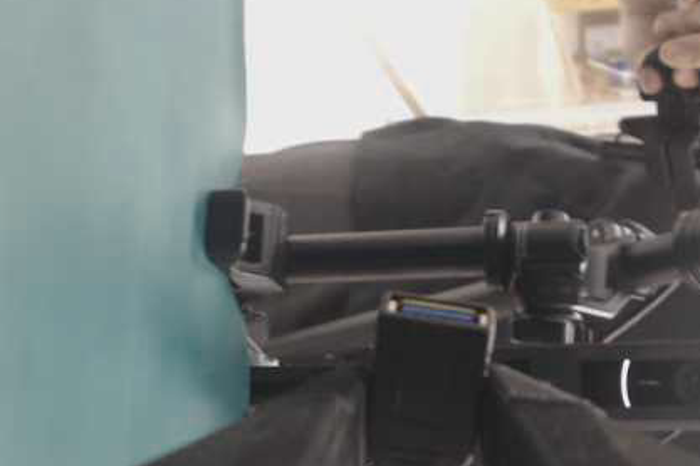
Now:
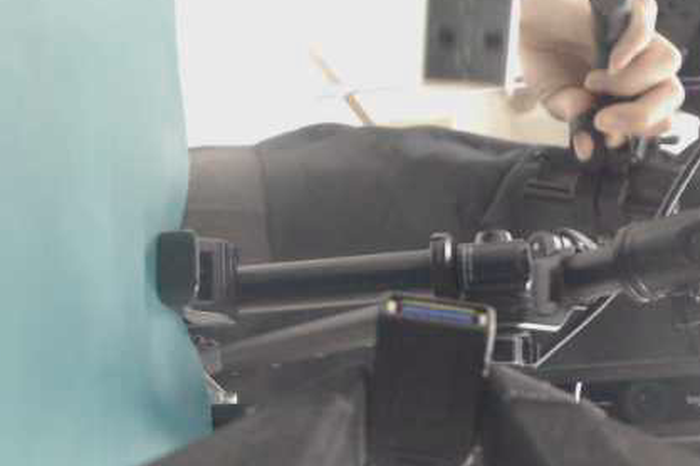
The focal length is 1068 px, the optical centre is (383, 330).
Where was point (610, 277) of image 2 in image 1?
[669, 265]
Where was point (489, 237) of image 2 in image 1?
[545, 216]
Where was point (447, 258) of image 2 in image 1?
[500, 236]
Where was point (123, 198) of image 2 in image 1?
[174, 151]
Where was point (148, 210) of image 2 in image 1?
[200, 167]
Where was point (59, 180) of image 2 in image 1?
[108, 119]
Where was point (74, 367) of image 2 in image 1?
[111, 308]
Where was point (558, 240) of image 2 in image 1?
[618, 228]
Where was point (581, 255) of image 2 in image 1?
[641, 243]
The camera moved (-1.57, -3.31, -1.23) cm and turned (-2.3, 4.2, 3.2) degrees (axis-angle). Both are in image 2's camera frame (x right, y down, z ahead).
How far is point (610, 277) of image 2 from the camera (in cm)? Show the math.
Match in image 1: (669, 265)
Lens distortion: small
Corrected for the turn = (669, 265) rotated by (2.3, -4.2, -3.2) degrees = (582, 210)
Parallax in y = 210 − 277 = -67 px
Pixels from centre = 210 − 330 = -120 px
Depth = (focal length × move down − pixels from centre × move ahead) / parallax = (1068 × (-3.31) − (-120) × (-1.23)) / (-67) = (-3535.08 − 147.6) / (-67) = -3682.68 / (-67) = 55.0 cm
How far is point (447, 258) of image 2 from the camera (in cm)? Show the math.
Match in image 1: (500, 236)
Lens distortion: small
Corrected for the turn = (500, 236) rotated by (2.3, -4.2, -3.2) degrees = (415, 189)
Parallax in y = 189 − 258 = -69 px
Pixels from centre = 189 − 330 = -141 px
Depth = (focal length × move down − pixels from centre × move ahead) / parallax = (1068 × (-3.31) − (-141) × (-1.23)) / (-69) = (-3535.08 − 173.43) / (-69) = -3708.51 / (-69) = 53.7 cm
